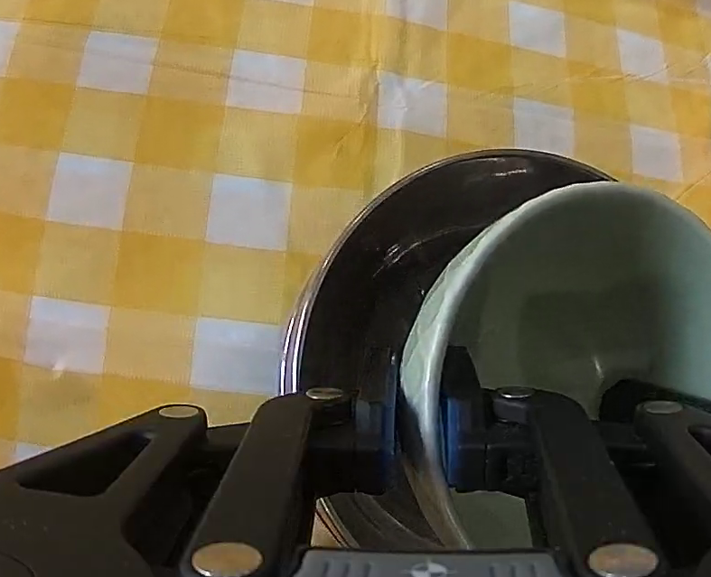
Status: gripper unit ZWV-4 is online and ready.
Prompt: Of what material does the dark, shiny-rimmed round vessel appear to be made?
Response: It appears to be made of metal.

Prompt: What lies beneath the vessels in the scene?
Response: A yellow and white checked cloth

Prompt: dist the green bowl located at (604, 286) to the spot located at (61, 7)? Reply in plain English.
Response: The 3D distance between the green bowl located at (604, 286) and the spot located at (61, 7) comes to 24 centimetres.

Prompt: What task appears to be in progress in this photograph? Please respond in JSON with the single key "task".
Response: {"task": "gripping a pale green bowl by its rim, either placing it in or lifting it from a metal bowl"}

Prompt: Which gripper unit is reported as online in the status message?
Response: The gripper unit reported as online is ZWV-4.

